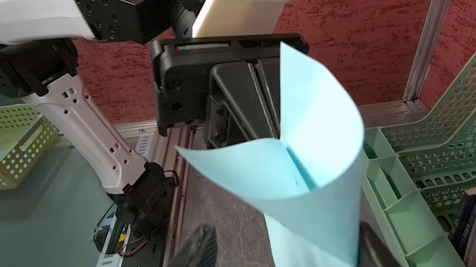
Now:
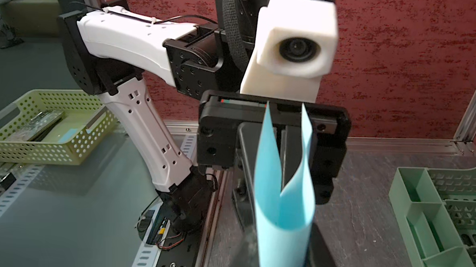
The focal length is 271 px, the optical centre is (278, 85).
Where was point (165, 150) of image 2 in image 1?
[114, 149]
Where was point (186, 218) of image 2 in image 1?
[145, 217]
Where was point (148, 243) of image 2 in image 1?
[108, 253]
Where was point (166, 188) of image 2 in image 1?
[120, 190]
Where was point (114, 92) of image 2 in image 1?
[44, 92]
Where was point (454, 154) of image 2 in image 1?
[404, 112]
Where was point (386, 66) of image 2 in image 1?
[334, 37]
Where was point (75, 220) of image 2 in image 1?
[18, 247]
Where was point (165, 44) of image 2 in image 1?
moved
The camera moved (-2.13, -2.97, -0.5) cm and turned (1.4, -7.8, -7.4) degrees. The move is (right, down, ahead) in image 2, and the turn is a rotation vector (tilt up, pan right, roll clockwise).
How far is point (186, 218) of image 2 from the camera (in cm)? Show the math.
Same point in image 1: (145, 217)
Lens distortion: small, but non-square pixels can throw off triangulation
Depth: about 53.8 cm
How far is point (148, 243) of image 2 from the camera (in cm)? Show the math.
Same point in image 1: (108, 253)
Lens distortion: small, but non-square pixels can throw off triangulation
Depth: about 55.5 cm
